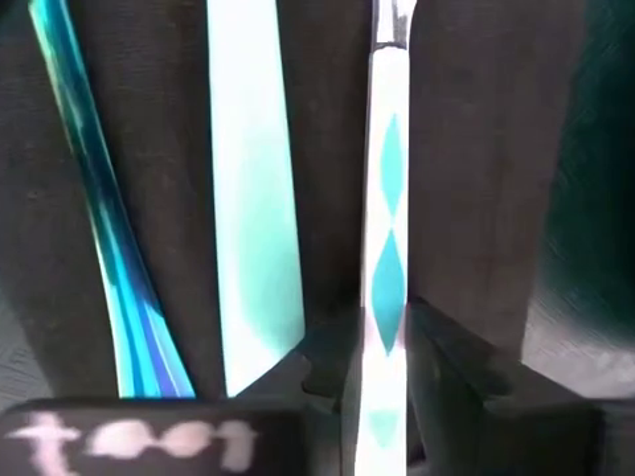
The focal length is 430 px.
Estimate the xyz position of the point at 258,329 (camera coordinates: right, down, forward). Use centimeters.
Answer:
(-1.4, 2.2, 10.2)

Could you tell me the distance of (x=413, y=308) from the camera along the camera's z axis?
0.309 ft

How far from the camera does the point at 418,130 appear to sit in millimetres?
98

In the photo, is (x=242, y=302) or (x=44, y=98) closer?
(x=44, y=98)

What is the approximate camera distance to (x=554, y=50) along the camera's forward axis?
0.100m

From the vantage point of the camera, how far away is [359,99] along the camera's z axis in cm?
9.0

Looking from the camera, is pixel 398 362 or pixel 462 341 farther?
pixel 398 362

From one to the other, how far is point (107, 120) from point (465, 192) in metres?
0.082

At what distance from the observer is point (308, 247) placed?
0.329 feet

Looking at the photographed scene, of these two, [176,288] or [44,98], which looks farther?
[176,288]

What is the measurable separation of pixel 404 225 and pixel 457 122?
0.092 feet

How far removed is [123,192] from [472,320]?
101mm

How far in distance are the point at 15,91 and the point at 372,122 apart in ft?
0.209

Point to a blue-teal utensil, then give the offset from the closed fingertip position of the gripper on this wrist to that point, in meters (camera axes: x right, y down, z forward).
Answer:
(95, 226), offset (-0.062, -0.022, -0.021)

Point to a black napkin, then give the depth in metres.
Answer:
[503, 172], 0.109 metres

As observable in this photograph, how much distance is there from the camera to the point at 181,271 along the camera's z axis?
0.096m

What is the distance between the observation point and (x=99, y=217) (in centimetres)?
8.7

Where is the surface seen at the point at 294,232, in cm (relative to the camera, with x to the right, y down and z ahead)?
(-0.5, -0.1, 9.5)

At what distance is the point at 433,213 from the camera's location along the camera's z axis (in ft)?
0.356
